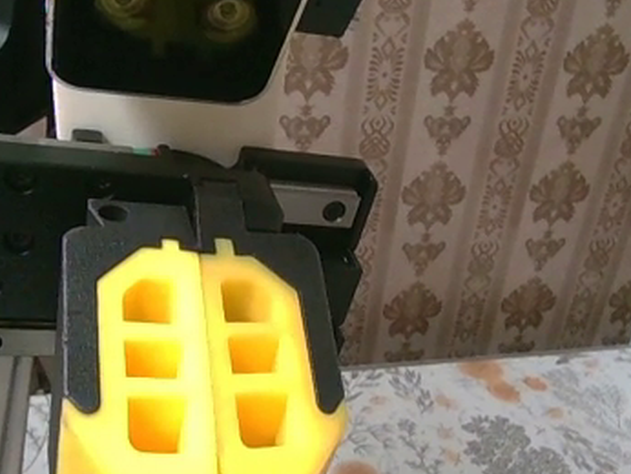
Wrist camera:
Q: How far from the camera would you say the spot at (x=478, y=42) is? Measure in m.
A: 0.682
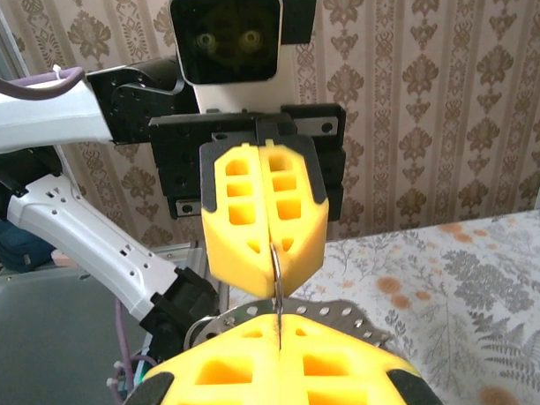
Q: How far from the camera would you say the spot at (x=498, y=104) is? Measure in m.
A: 0.666
